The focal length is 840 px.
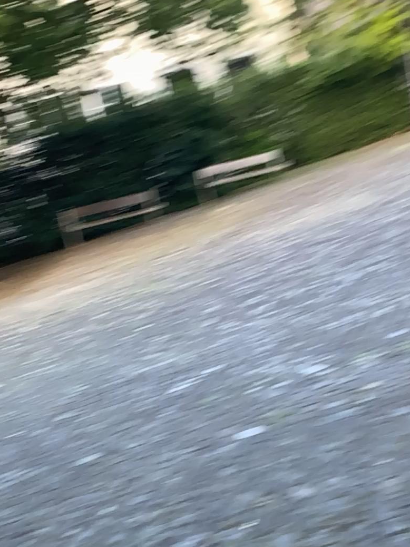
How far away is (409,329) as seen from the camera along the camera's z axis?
4.59 m

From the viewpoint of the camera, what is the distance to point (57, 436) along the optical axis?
4724 millimetres

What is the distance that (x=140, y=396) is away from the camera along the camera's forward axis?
4984 millimetres

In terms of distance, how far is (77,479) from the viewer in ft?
13.0

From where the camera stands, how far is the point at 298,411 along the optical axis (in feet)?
12.8

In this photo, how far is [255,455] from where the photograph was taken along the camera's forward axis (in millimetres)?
3574

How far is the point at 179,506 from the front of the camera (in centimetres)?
330

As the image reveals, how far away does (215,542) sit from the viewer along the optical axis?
9.58ft

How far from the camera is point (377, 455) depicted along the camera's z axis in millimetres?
3180
